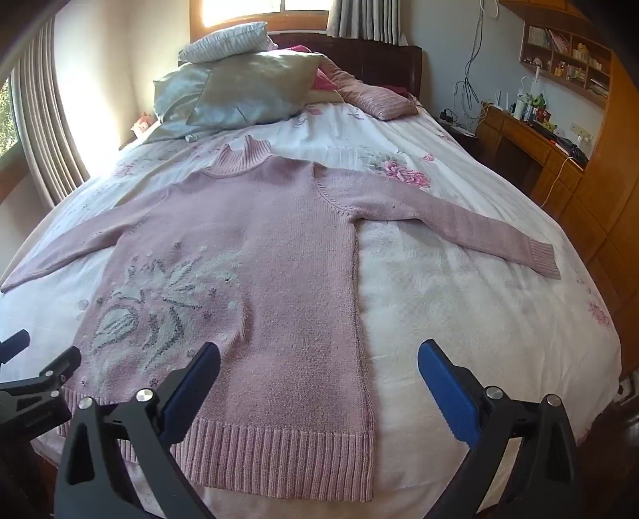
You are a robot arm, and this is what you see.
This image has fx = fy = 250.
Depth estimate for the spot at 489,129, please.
150.4 cm
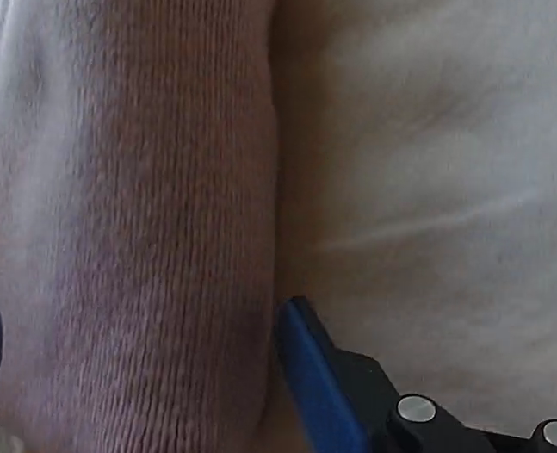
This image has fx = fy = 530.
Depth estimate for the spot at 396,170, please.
13.2 cm
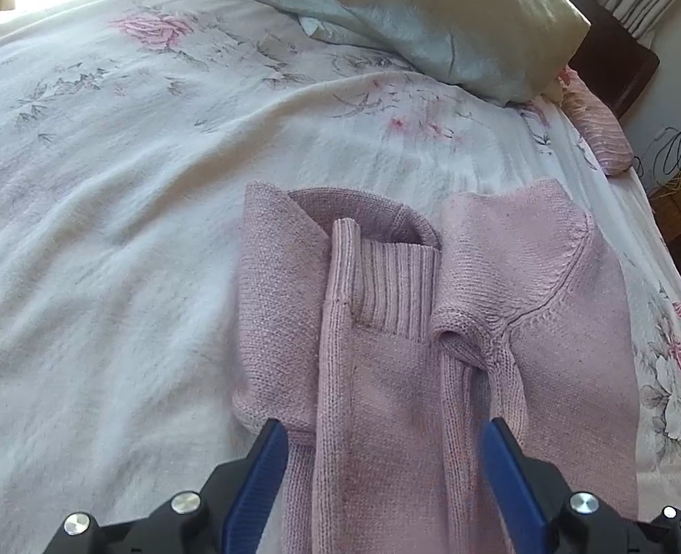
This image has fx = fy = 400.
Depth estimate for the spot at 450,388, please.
21.8 cm
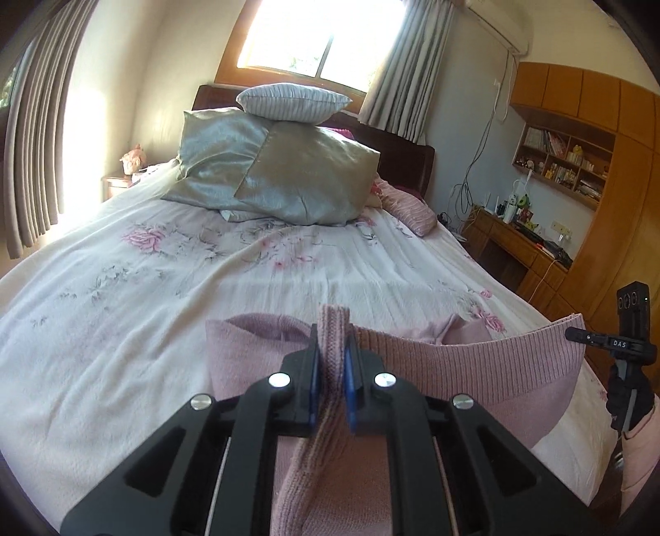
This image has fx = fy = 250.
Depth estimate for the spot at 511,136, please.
189.6 cm
